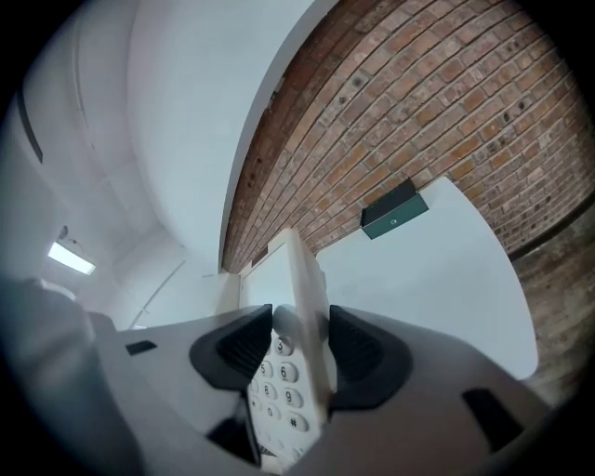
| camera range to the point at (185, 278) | 226 cm |
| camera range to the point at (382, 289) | 37 cm |
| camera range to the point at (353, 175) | 54 cm |
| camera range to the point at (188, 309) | 205 cm |
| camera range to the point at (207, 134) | 51 cm |
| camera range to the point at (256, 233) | 117 cm |
